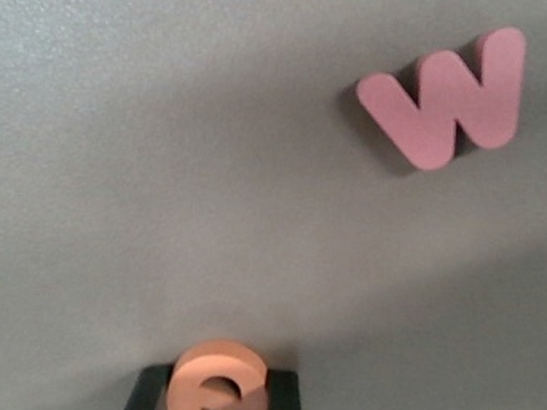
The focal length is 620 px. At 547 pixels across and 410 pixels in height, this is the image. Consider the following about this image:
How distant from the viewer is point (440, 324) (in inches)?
6.06

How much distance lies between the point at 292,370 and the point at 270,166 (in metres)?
0.053

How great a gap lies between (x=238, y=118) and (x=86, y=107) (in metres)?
0.035

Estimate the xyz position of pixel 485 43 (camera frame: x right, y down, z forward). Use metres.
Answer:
(0.045, -0.034, 0.130)

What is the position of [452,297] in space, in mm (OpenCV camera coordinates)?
(44, 22, 152)

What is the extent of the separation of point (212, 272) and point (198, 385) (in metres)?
0.027

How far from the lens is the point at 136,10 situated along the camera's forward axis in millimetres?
135

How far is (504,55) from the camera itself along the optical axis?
13.0cm

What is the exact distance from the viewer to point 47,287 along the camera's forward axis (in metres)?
0.152

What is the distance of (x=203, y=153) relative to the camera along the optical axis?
0.143m

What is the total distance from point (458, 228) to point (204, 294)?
6.3 cm

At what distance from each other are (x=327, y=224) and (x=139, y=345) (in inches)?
2.23

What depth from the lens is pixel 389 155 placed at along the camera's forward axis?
143 mm

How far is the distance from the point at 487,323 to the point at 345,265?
0.126 ft

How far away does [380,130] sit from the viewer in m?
0.142

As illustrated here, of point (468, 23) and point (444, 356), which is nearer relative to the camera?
point (468, 23)

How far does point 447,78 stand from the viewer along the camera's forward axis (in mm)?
132

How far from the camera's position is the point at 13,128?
0.142 meters

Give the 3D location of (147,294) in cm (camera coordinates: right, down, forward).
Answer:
(-3.1, 2.2, 15.2)

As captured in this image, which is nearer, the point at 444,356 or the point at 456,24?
the point at 456,24
